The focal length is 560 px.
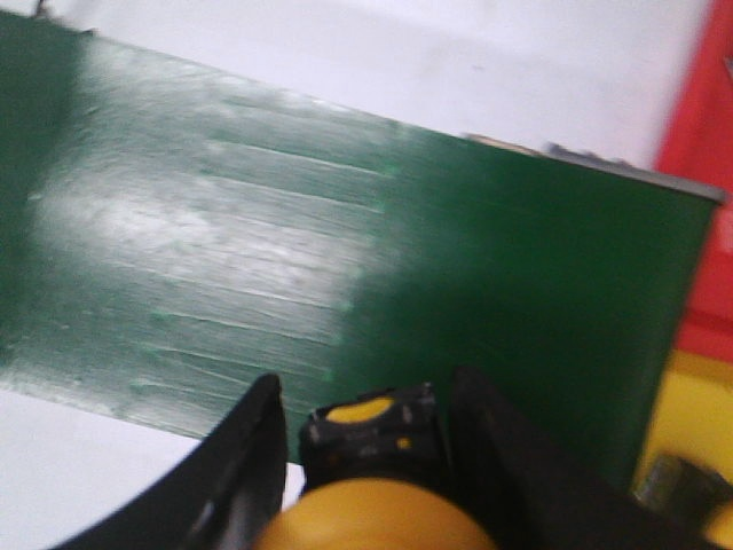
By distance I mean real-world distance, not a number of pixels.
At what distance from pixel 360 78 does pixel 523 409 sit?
0.615ft

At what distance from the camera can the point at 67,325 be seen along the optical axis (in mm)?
232

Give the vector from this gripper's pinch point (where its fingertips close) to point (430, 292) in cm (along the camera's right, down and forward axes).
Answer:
(2.4, -2.0, 11.1)

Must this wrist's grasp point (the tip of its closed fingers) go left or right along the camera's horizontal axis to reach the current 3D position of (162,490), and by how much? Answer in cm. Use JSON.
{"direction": "left", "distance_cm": 2.8}

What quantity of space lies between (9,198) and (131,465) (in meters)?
0.151

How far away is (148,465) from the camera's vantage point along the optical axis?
0.300m

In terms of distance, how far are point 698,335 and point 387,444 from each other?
0.698ft

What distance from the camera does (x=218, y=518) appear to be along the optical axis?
0.229 feet

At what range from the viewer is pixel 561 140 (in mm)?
296

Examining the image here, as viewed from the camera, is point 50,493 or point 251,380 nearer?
point 251,380

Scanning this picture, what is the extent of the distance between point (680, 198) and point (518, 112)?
101 millimetres

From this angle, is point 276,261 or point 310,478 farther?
point 276,261

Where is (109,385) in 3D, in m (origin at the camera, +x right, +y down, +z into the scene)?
(-0.107, 0.050, 0.231)

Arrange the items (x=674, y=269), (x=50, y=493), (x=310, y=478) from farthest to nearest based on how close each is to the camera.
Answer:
(x=50, y=493), (x=674, y=269), (x=310, y=478)

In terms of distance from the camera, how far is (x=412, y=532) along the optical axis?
0.281 ft

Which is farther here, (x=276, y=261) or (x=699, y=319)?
(x=699, y=319)

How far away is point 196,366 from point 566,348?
0.150 metres

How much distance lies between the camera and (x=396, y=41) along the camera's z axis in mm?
302

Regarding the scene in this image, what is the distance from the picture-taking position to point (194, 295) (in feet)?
0.759

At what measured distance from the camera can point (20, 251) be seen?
0.767ft

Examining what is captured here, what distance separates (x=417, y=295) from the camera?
22.9cm

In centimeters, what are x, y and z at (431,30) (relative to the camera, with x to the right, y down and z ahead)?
(3.3, -12.4, 30.2)

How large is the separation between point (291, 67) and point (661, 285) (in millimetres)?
210

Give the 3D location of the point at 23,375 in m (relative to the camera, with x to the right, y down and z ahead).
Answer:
(-0.142, 0.046, 0.232)

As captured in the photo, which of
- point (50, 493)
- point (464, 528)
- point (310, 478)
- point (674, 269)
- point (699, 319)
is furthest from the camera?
point (50, 493)

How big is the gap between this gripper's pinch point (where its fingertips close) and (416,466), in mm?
16

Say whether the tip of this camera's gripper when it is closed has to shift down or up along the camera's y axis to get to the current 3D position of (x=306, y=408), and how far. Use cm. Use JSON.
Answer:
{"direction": "down", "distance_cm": 2.7}
